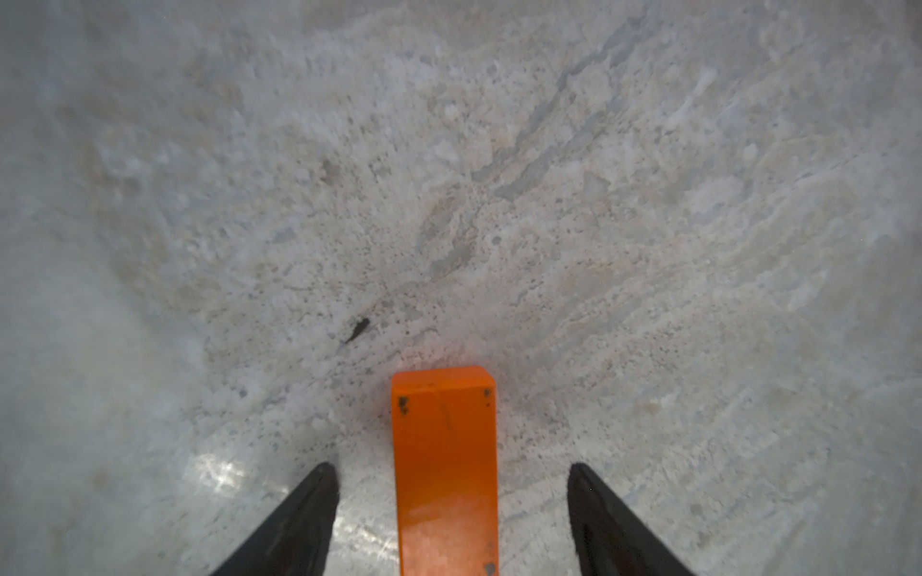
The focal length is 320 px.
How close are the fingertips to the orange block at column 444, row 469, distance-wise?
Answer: About 0.009 m
